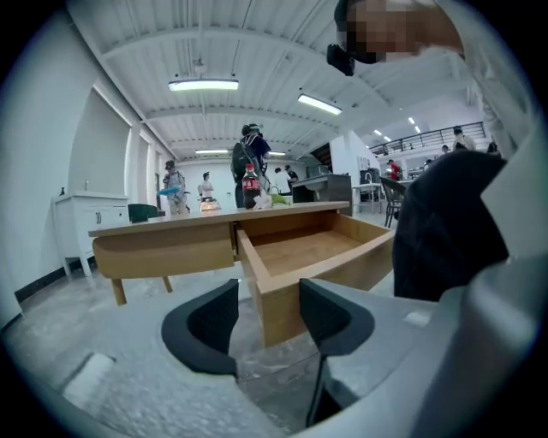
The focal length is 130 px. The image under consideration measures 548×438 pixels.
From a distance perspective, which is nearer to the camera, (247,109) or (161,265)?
(161,265)

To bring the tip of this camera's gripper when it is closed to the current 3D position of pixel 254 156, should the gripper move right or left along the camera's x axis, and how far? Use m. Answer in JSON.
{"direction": "left", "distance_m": 0.190}

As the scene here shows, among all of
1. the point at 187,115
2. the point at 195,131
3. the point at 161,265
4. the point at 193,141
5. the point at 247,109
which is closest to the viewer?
the point at 161,265

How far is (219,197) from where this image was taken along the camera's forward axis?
4.996 m

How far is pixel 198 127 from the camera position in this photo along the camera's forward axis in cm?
305.0

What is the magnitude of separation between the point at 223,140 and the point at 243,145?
3.603 meters

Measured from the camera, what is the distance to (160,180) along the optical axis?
137.42 inches

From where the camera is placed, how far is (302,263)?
0.886 ft

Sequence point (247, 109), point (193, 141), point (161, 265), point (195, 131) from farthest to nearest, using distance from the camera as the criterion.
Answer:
point (193, 141) → point (195, 131) → point (247, 109) → point (161, 265)

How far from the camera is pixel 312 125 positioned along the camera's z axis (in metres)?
3.283

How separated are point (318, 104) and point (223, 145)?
332.8 cm

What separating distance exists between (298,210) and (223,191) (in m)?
5.221

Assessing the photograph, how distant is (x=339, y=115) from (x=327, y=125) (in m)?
0.594

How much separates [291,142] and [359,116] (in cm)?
269.1

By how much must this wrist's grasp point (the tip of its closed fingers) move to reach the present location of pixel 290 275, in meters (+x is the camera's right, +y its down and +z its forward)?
(0.011, 0.003, 0.009)

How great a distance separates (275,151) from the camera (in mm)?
4924

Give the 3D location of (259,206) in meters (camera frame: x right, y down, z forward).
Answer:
(-0.034, -0.032, 0.392)

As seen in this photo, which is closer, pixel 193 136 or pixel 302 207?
pixel 302 207

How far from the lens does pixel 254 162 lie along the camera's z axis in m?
1.361

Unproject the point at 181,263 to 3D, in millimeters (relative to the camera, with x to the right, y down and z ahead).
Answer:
(-210, 111, 261)

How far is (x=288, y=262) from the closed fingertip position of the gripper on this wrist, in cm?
17.8

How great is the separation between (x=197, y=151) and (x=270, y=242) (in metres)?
5.091

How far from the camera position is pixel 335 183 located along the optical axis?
142.0cm

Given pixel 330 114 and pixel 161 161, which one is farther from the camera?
pixel 161 161

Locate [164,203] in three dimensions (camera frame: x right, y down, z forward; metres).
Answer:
(-3.563, -0.468, 3.632)

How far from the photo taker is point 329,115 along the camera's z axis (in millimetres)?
2939

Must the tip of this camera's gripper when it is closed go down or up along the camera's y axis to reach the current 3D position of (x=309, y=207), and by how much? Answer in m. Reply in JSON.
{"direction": "up", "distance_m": 0.079}
